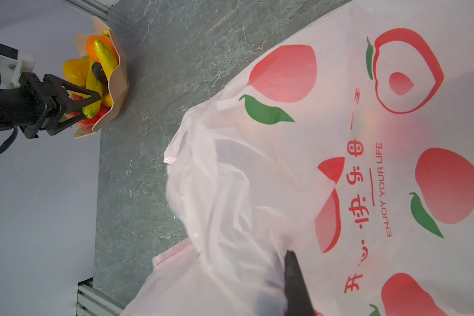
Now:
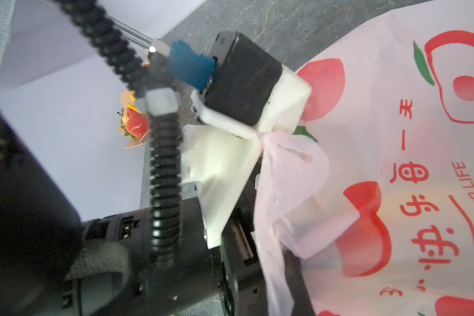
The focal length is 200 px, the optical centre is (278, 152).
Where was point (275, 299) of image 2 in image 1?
moved
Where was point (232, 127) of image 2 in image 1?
moved
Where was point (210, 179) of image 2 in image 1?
moved
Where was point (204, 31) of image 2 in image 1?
[168, 0]
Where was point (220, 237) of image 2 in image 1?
moved
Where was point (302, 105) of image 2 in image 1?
moved
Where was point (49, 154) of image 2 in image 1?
out of view
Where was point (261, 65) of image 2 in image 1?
moved
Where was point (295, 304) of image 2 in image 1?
on the gripper
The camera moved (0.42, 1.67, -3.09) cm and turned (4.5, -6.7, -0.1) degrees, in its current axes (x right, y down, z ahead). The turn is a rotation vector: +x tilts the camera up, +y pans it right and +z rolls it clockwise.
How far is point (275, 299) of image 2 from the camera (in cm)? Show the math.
Same point in image 1: it moved, so can't triangulate
Depth by eye ≈ 6.8 cm
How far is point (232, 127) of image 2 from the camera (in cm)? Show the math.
Same point in image 1: it moved, so can't triangulate
Depth by eye ≈ 8.2 cm
